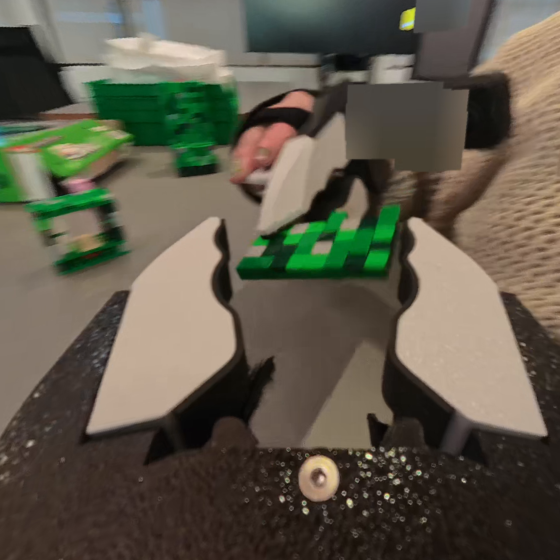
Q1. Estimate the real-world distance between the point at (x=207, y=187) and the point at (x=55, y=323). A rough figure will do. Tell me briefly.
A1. ~31 cm

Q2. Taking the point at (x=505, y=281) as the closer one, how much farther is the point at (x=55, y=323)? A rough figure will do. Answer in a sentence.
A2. It's 8 cm deeper.

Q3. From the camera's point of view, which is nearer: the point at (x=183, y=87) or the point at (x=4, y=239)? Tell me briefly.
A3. The point at (x=4, y=239), by the look of it.

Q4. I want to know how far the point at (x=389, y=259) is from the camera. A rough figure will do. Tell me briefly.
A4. Estimated at 12 cm.

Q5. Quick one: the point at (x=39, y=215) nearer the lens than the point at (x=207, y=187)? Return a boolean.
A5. True

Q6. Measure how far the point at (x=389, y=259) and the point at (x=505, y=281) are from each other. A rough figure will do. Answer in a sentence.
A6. The distance is about 14 cm.

